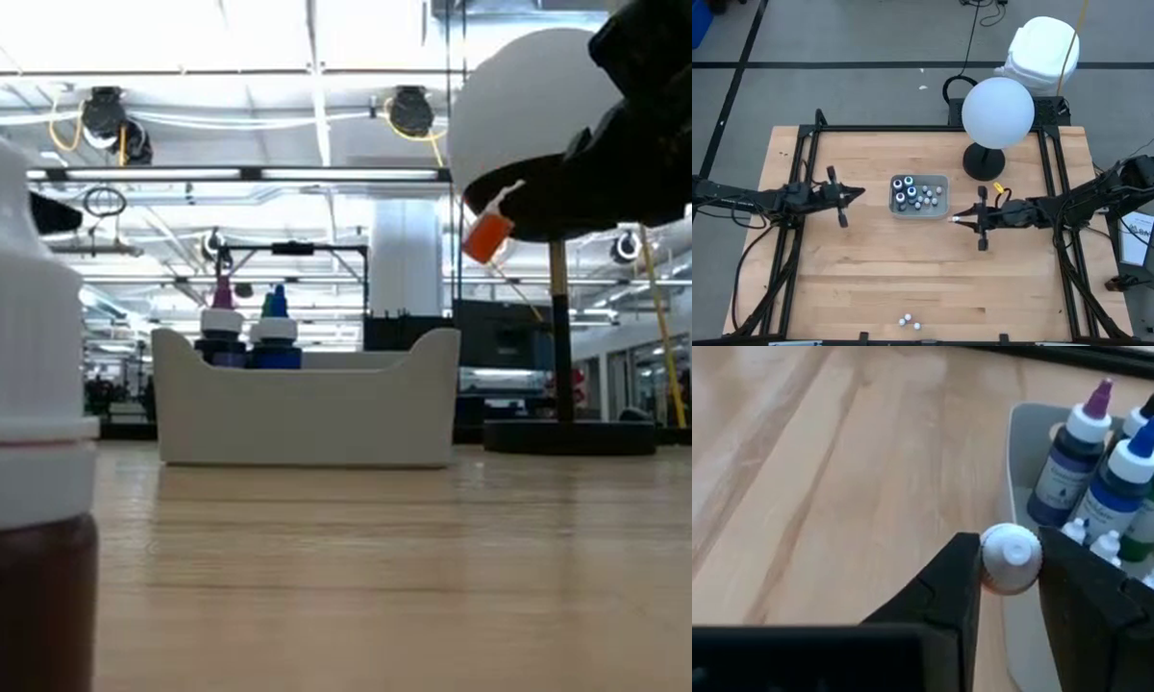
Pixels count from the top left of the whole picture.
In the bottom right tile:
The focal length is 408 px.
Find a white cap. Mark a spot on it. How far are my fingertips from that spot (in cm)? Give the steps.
Where the fingertips would meet: at (1007, 541), depth: about 10.9 cm
White cap: at (1008, 555), depth: about 8.5 cm
Forward = object depth - fingertip depth = 8.5 - 10.9 = -2.4 cm
Right of the fingertips: about -0.2 cm
Down from the fingertips: about -0.1 cm
Total distance = sqrt(forward^2 + right^2 + down^2) = sqrt((-2.4)^2 + (-0.2)^2 + (-0.1)^2) = 2.4 cm
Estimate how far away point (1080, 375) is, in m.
0.580
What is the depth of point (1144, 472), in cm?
24.2
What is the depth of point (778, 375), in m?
0.426
